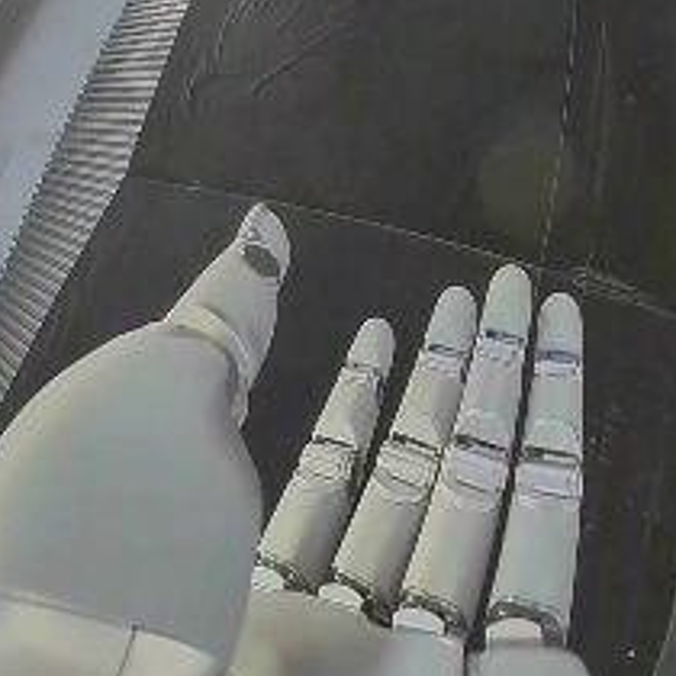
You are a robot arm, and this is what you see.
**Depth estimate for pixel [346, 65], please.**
It's 90 centimeters away.

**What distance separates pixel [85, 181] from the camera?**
It's about 110 centimeters away.

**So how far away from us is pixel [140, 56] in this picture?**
The camera is 117 centimeters from pixel [140, 56].

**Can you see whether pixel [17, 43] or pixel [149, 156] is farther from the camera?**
Looks like pixel [17, 43].

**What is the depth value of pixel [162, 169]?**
About 99 centimeters from the camera.

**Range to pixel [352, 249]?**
80 centimeters from the camera.

